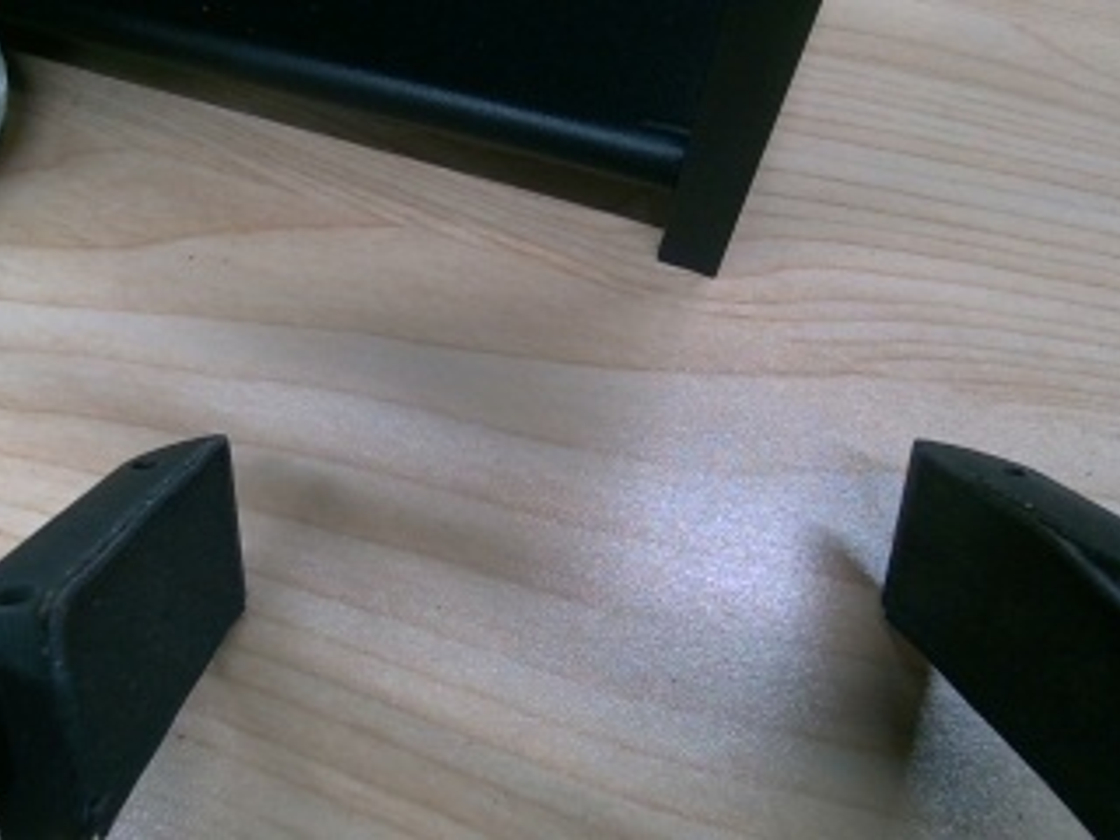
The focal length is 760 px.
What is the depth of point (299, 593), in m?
0.14
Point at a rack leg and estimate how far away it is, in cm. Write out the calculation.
Location: (733, 120)
Opposite edges: (697, 115), (769, 142)
Apparent size = sqrt((769 - 697)^2 + (142 - 115)^2) = 77 px
True size ≈ 1.4 cm
Depth = focal length * true size / apparent size = 760 * 1.4 / 77 = 13.8 cm
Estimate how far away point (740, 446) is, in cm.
15.1
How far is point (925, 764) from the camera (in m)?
0.12
